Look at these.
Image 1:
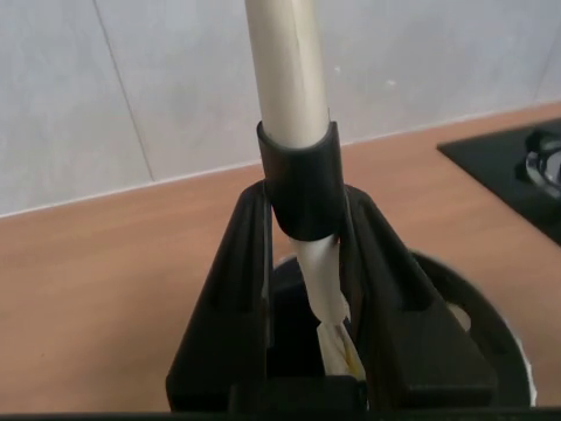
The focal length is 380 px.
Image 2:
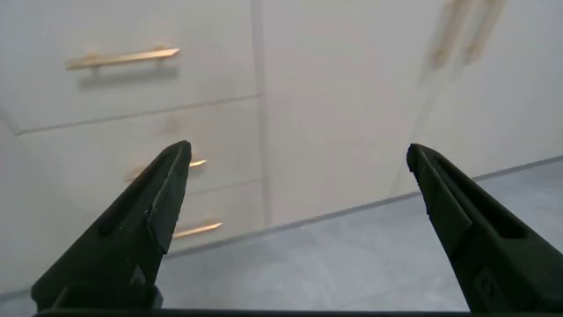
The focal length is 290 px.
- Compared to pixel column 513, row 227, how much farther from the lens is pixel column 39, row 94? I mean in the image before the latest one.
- Approx. 0.08 meters.
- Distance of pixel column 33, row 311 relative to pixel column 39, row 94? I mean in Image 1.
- Approx. 0.31 meters.
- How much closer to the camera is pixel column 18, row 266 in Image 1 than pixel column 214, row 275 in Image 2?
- 0.37 meters.
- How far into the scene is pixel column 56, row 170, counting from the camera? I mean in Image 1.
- Approx. 0.60 meters.
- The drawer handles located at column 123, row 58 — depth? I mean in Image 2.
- Approx. 0.44 meters.
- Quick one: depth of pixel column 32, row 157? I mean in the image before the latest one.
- Approx. 0.58 meters.
